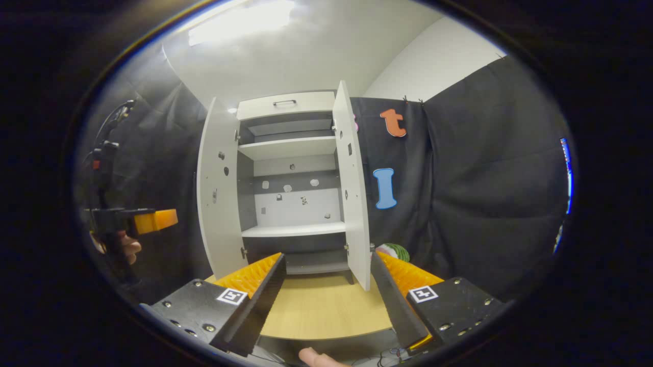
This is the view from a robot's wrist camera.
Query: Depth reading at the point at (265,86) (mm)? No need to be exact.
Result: 1620
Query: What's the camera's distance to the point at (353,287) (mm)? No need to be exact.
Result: 653
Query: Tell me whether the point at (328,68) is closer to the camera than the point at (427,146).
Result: No
